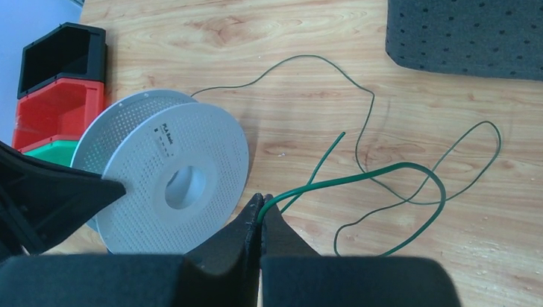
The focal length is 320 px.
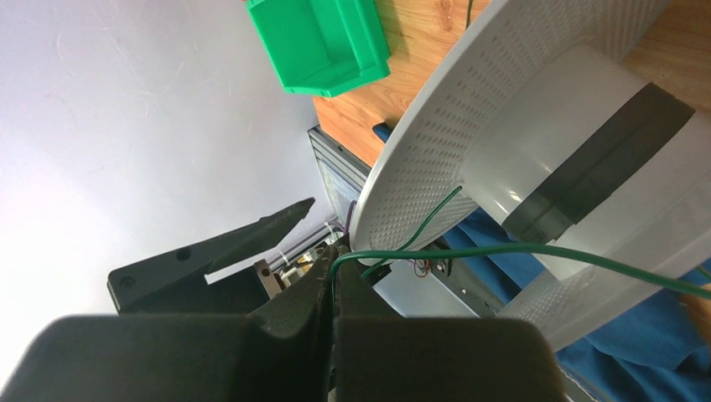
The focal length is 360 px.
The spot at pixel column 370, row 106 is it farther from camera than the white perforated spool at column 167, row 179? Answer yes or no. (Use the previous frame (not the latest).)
Yes.

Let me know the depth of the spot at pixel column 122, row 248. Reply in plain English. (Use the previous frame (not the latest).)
I'd estimate 32.6 cm.

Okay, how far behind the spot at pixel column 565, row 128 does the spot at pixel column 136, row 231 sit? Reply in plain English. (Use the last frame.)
53.0 cm, approximately.

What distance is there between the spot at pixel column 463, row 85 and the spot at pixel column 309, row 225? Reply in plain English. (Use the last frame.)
Approximately 84.5 cm.

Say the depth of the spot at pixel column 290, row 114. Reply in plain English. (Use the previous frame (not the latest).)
Approximately 45.2 cm.

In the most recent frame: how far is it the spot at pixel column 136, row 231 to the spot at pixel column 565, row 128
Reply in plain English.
Somewhere around 71.6 cm.

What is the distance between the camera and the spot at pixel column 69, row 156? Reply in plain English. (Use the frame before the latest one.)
Depth: 59.9 cm.

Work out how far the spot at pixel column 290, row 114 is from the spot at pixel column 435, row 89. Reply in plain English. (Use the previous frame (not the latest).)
roughly 18.5 cm

